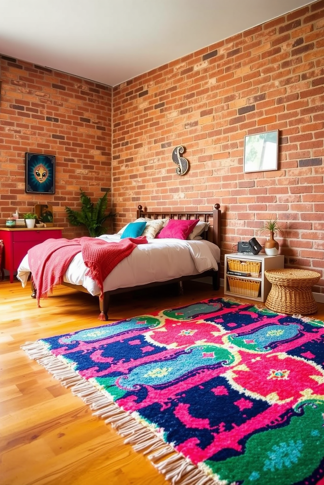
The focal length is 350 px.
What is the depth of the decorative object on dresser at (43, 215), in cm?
530.5
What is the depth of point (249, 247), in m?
3.848
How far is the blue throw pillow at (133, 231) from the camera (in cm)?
457.0
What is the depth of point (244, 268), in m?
3.715
